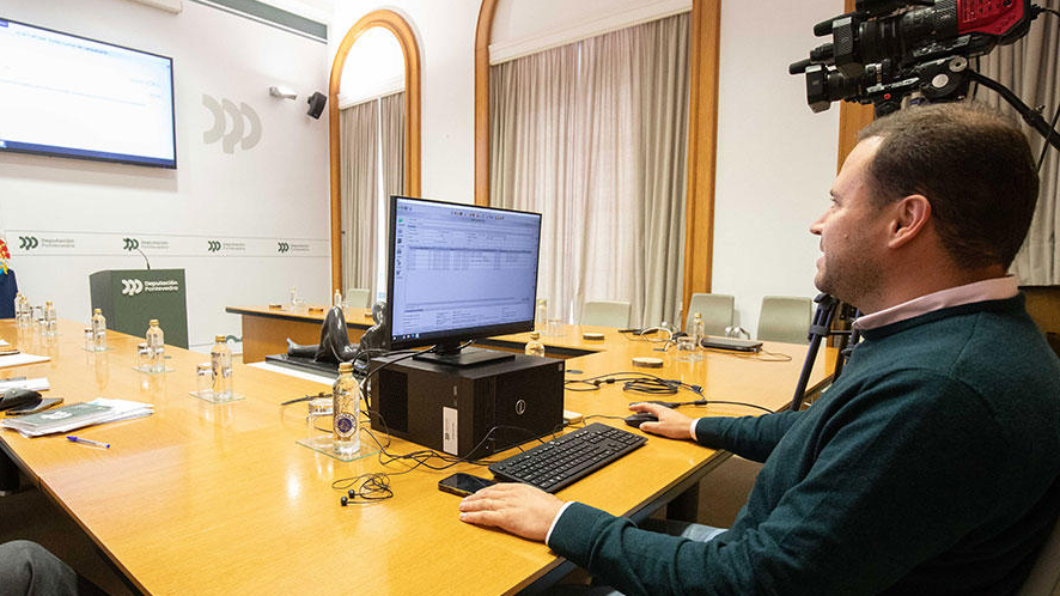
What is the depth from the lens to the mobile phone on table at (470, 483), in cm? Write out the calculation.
Opposite edges: (438, 486), (495, 482)
True span across the view ≈ 10.4 cm
Apparent span = √((495 − 438)² + (486 − 482)²) = 57 px
Focal length ≈ 590 px
Depth = focal length × true span / apparent span = 590 × 10.4 / 57 = 107.6 cm
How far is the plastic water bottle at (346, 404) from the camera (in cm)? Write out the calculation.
Opposite edges: (346, 361), (346, 458)
True span across the view ≈ 20.8 cm
Apparent span = 458 − 361 = 97 px
Depth = focal length × true span / apparent span = 590 × 20.8 / 97 = 126.5 cm
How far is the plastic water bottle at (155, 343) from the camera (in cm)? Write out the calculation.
Opposite edges: (152, 319), (157, 373)
True span across the view ≈ 21.2 cm
Apparent span = √((157 − 152)² + (373 − 319)²) = 54 px
Depth = focal length × true span / apparent span = 590 × 21.2 / 54 = 231.6 cm
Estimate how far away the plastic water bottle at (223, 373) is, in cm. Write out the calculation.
Opposite edges: (220, 335), (222, 402)
True span across the view ≈ 20.7 cm
Apparent span = √((222 − 220)² + (402 − 335)²) = 67 px
Depth = focal length × true span / apparent span = 590 × 20.7 / 67 = 182.3 cm
